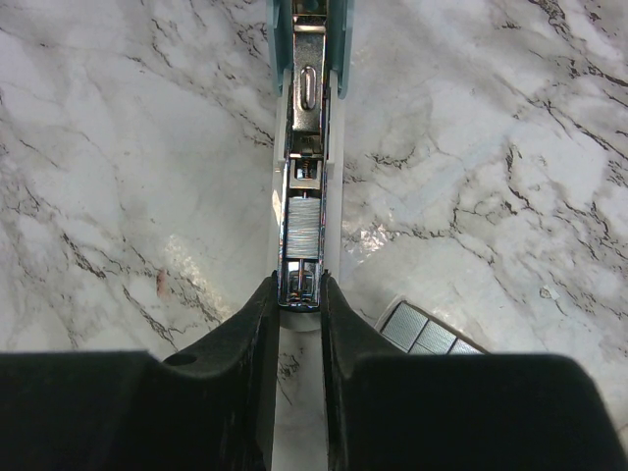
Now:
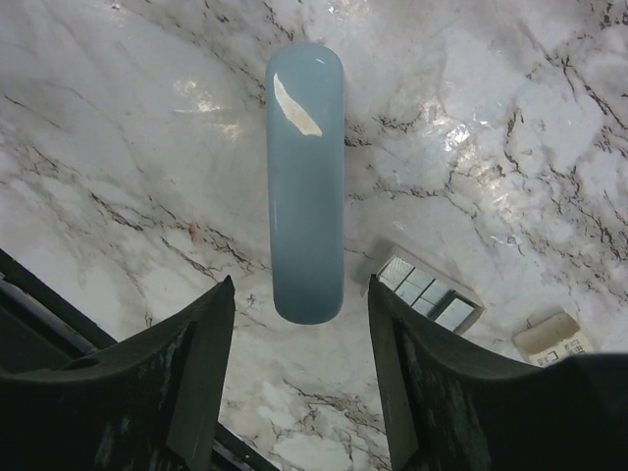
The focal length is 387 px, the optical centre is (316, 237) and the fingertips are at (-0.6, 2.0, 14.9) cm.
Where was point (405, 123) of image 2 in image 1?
[399, 159]
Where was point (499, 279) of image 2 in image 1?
[543, 349]
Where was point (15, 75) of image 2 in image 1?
[37, 123]
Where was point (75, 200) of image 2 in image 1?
[43, 241]
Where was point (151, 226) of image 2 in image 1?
[116, 272]
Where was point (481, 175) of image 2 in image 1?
[489, 212]
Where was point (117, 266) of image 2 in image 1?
[60, 324]
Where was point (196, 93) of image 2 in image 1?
[196, 135]
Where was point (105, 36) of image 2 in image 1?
[126, 92]
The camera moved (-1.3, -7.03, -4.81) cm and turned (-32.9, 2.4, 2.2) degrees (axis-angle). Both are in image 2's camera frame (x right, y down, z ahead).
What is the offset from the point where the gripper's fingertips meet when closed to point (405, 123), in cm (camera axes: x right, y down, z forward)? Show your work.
In image 1: (399, 159)
Lens distortion: small
Corrected for the turn = (399, 159) rotated by (32.9, -2.4, -2.2) degrees = (400, -143)
Shift in y = -143 − 123 = -266 px
Pixels from centre = -143 − 237 = -380 px
Depth = (focal length × move down − pixels from centre × move ahead) ÷ shift = (387 × (-7.03) − (-380) × (-4.81)) ÷ (-266) = (-2720.61 − 1827.8) ÷ (-266) = -4548.41 ÷ (-266) = 17.1 cm
Right of the camera = (x − centre x) × depth ÷ focal length = (405 − 316) × 17.1 ÷ 387 = 3.9 cm
Down from the camera = (y − centre y) × depth ÷ focal length = (123 − 237) × 17.1 ÷ 387 = -5.0 cm
Offset = (right, down, depth) − fingertips = (3.9, -5.0, 17.1) − (-0.6, 2.0, 14.9) = (4.5, -7.0, 2.2) cm
Between the fingers? no
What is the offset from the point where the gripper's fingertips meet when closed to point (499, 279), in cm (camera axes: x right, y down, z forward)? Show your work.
In image 1: (543, 349)
Lens distortion: small
Corrected for the turn = (543, 349) rotated by (32.9, -2.4, -2.2) degrees = (523, 112)
Shift in y = 112 − 279 = -167 px
Pixels from centre = 112 − 237 = -125 px
Depth = (focal length × move down − pixels from centre × move ahead) ÷ shift = (387 × (-7.03) − (-125) × (-4.81)) ÷ (-167) = (-2720.61 − 601.25) ÷ (-167) = -3321.86 ÷ (-167) = 19.9 cm
Right of the camera = (x − centre x) × depth ÷ focal length = (499 − 316) × 19.9 ÷ 387 = 9.4 cm
Down from the camera = (y − centre y) × depth ÷ focal length = (279 − 237) × 19.9 ÷ 387 = 2.2 cm
Offset = (right, down, depth) − fingertips = (9.4, 2.2, 19.9) − (-0.6, 2.0, 14.9) = (10.0, 0.2, 5.0) cm
Between the fingers? no
